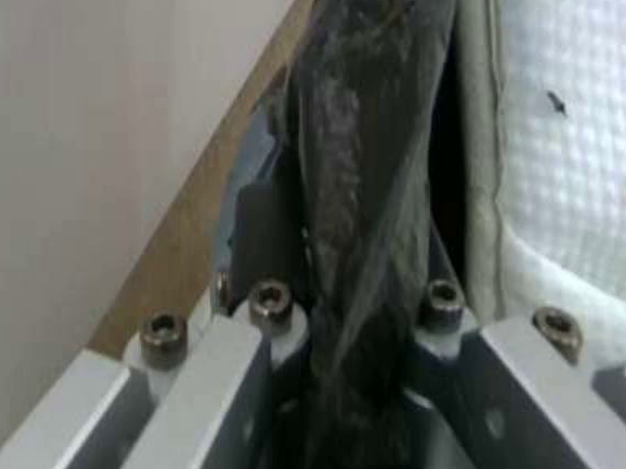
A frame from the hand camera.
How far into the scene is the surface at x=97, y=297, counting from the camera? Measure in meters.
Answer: 0.510 meters, roughly.
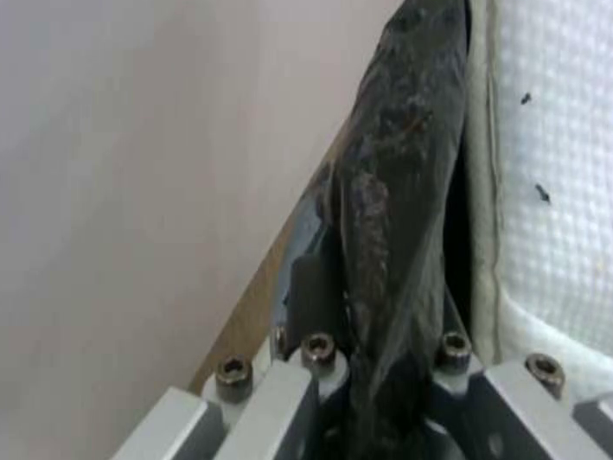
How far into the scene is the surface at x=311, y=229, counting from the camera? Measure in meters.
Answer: 0.117 meters, roughly.
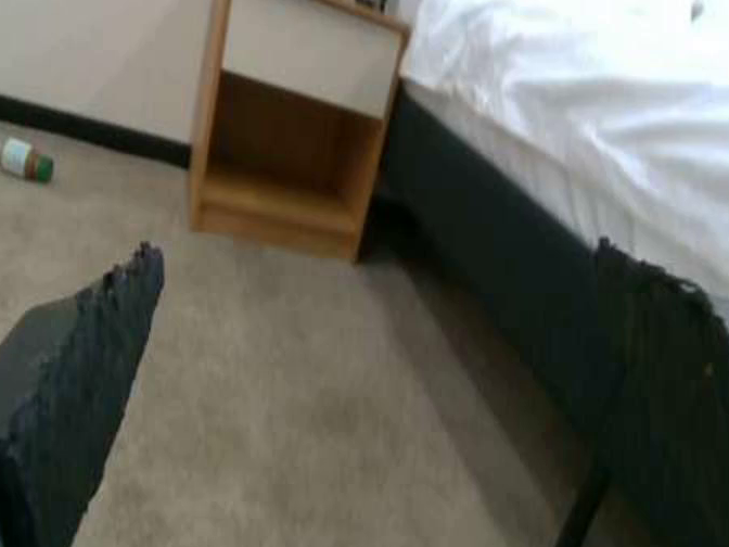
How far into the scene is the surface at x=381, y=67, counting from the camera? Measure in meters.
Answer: 1.129 meters, roughly.
